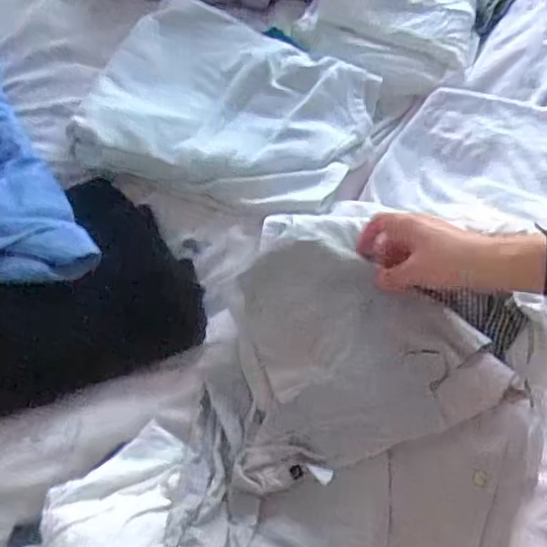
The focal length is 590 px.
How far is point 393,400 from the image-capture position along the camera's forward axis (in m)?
0.501

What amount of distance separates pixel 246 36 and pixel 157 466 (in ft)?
1.689

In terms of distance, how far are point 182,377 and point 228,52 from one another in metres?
0.397

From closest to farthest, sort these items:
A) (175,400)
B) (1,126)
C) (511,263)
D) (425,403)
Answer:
1. (511,263)
2. (425,403)
3. (175,400)
4. (1,126)

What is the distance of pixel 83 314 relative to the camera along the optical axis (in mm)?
566

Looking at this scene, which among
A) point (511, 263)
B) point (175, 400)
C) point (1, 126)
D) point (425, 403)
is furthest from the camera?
point (1, 126)

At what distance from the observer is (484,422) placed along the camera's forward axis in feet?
1.624

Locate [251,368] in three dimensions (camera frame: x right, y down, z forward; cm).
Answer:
(-1.9, 8.5, 52.9)

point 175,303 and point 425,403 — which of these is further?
point 175,303

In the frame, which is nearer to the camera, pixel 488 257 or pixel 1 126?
pixel 488 257

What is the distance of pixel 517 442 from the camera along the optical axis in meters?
0.496

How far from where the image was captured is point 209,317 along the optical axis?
1.931ft

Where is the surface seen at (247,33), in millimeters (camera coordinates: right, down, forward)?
(-32, -299, 735)

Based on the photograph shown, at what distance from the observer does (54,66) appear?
0.717 m

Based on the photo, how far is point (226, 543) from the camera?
473 millimetres

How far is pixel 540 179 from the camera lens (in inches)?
25.09

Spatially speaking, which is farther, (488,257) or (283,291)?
(283,291)

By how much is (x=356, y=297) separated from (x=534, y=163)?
29.3 cm

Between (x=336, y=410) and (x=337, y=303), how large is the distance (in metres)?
0.092

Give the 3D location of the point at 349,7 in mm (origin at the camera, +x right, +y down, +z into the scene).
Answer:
(97, -339, 749)

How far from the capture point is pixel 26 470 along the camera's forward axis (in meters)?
0.506

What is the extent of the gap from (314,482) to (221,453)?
83 millimetres
